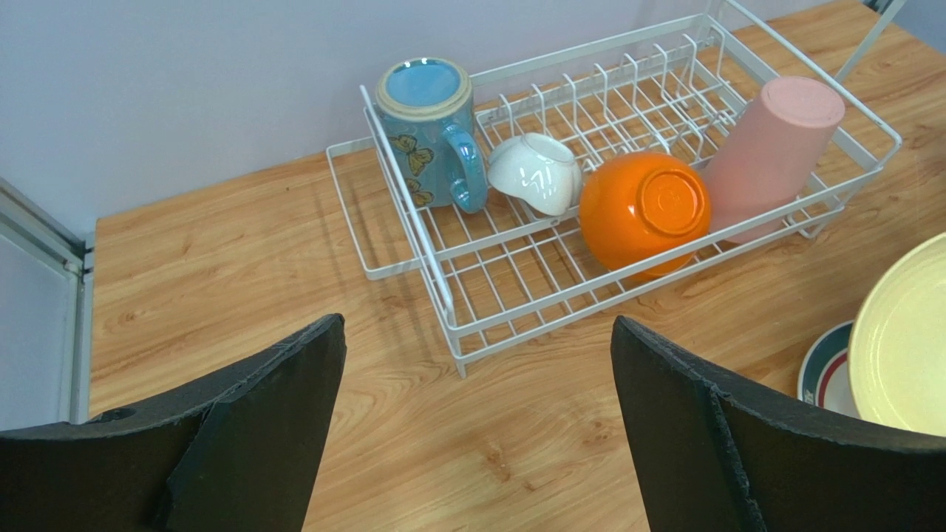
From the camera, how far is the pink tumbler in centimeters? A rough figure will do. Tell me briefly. The camera is 38 centimeters from the pink tumbler.
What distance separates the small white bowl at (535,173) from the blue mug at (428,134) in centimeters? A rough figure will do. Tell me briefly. I get 10 centimeters.
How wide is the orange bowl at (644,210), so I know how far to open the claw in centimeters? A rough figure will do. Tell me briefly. It measures about 10 centimeters.
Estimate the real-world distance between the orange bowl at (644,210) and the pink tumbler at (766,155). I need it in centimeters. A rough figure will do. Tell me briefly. They're about 11 centimeters apart.
